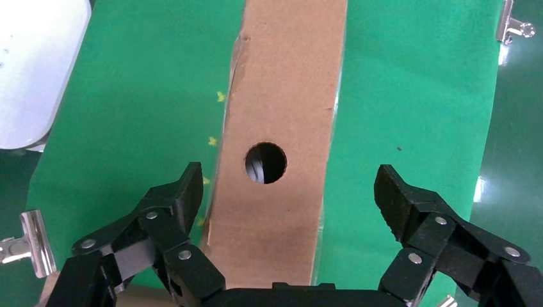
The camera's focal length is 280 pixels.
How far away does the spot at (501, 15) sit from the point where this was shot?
approximately 0.455 m
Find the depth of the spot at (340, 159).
approximately 0.403 m
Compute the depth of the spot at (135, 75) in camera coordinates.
approximately 0.356 m
